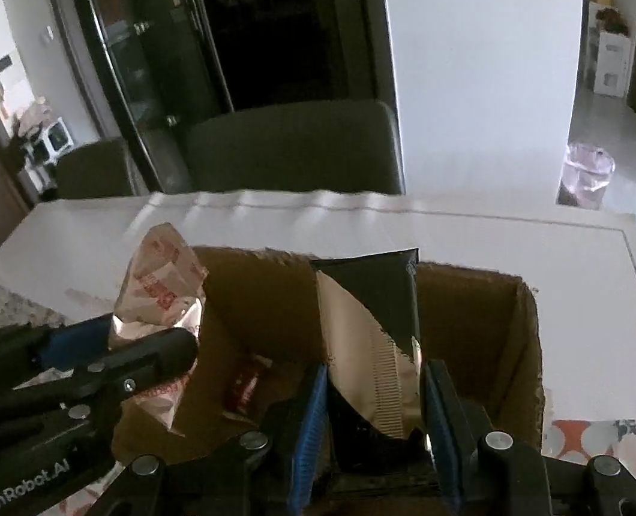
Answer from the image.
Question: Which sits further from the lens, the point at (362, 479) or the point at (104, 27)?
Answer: point at (104, 27)

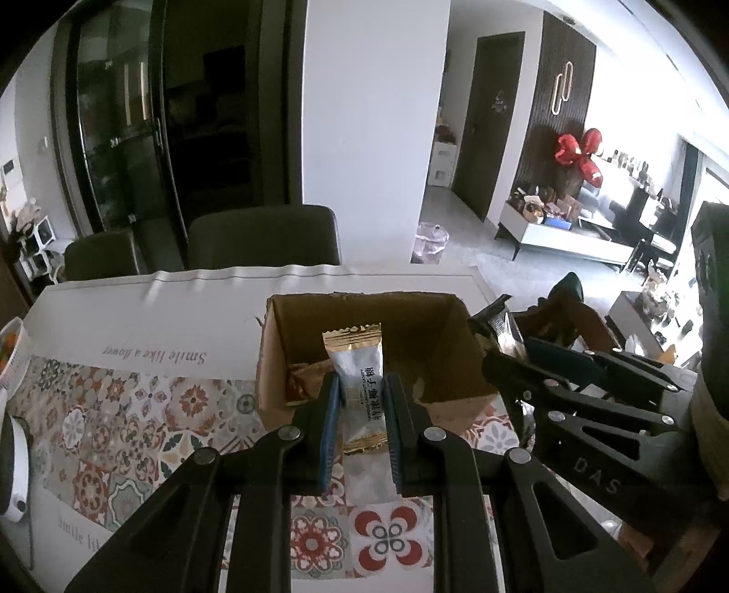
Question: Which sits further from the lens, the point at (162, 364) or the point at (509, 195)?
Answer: point at (509, 195)

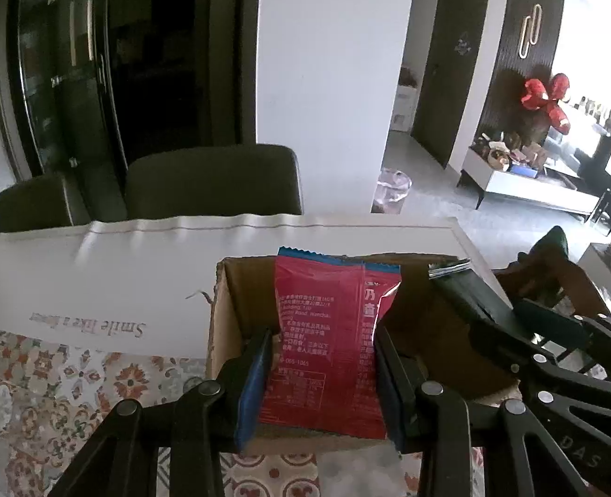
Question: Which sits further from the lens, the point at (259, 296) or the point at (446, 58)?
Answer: point at (446, 58)

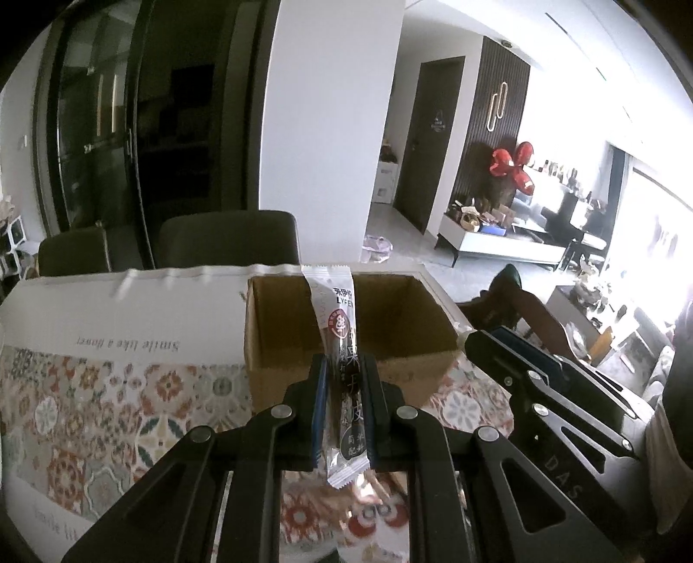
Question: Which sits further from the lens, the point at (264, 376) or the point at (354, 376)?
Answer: point at (264, 376)

